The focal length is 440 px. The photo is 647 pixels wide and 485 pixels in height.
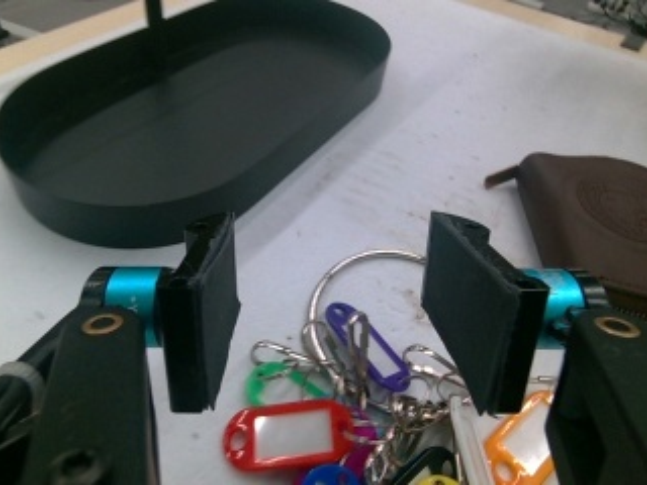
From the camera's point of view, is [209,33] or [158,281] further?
[209,33]

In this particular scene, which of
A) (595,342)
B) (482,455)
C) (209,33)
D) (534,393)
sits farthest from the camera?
(209,33)

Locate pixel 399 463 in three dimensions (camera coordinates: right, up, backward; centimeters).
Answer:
(2.6, -7.8, -15.7)

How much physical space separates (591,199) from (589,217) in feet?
0.054

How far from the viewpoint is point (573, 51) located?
0.442 m

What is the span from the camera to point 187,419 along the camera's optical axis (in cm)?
16.3

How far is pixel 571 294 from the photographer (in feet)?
0.268

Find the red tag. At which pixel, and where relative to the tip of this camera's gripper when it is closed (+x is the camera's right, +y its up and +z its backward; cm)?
[290,431], offset (-1.4, -6.1, -4.4)

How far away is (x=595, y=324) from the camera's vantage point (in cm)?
7.2

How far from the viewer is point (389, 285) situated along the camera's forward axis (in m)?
0.219

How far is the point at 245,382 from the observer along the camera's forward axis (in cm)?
17.6

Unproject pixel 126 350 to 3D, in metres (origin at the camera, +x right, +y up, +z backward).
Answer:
(-0.029, -0.016, -0.062)

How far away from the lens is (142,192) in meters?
0.238

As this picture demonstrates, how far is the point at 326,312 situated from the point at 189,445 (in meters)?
0.078

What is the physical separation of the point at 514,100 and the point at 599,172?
0.126 meters

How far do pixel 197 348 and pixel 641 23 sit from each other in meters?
2.955

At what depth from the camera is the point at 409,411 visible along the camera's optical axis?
173 millimetres

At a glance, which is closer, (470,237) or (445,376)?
(470,237)
